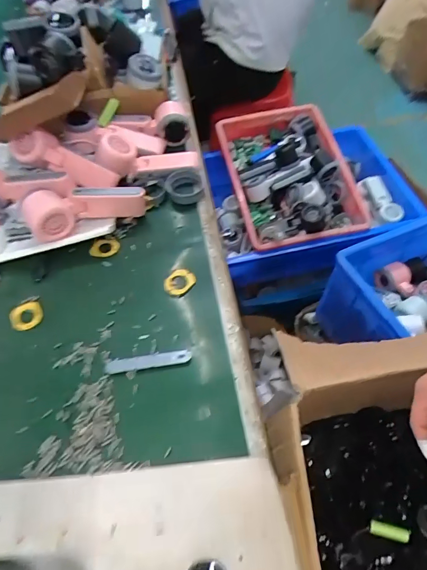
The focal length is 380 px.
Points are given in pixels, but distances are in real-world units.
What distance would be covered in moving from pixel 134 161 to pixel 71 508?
477 mm

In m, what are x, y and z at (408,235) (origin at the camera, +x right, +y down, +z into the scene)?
(0.402, -0.102, 0.776)

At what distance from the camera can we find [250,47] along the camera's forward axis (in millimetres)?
1137

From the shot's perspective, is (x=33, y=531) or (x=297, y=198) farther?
(x=297, y=198)

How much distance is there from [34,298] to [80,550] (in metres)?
0.294

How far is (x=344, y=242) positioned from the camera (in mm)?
901

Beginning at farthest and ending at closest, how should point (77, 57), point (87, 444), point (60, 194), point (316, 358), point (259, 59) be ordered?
point (259, 59) → point (77, 57) → point (60, 194) → point (316, 358) → point (87, 444)

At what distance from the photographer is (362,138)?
117.7cm

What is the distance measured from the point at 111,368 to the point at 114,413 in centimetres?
5.0

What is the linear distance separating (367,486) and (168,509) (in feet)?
1.111

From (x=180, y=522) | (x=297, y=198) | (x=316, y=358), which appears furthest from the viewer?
(x=297, y=198)

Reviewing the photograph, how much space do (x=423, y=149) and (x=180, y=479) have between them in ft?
5.996

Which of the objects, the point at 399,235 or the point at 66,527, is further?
the point at 399,235

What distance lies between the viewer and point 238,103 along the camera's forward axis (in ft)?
4.088

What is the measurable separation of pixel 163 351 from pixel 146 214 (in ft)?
0.790

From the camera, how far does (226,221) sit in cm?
103.6

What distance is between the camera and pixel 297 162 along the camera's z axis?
0.986 meters

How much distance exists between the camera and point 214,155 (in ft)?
3.649

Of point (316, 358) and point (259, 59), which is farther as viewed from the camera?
point (259, 59)

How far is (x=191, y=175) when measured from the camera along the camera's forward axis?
61.0 centimetres

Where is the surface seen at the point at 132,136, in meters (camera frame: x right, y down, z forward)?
(-0.139, -0.256, 0.646)

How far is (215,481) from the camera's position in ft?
1.147

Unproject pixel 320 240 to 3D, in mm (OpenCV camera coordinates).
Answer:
(252, -104, 885)
